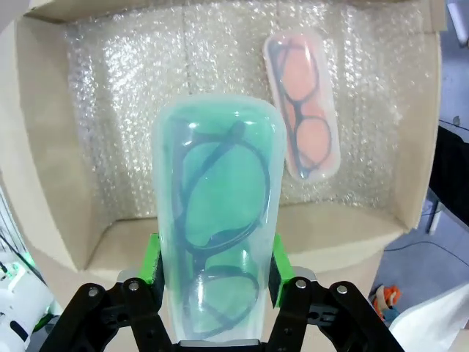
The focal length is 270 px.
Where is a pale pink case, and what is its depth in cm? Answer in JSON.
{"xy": [303, 102], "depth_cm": 25.2}
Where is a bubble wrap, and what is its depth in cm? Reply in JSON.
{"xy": [124, 111], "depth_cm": 26.3}
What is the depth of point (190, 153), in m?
0.11
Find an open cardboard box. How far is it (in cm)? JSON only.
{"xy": [44, 183], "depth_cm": 18.7}
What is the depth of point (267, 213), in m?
0.13
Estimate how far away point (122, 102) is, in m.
0.26
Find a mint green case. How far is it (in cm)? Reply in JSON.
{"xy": [219, 216], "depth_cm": 12.1}
